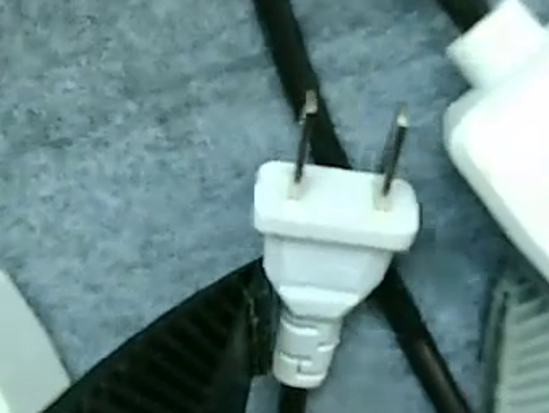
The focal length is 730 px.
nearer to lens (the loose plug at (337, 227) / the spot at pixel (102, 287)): the loose plug at (337, 227)
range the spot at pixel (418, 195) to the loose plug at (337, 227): 0.7 in
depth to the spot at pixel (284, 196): 4.3 in
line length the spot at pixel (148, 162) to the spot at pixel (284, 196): 1.1 in
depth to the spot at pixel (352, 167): 4.7 in
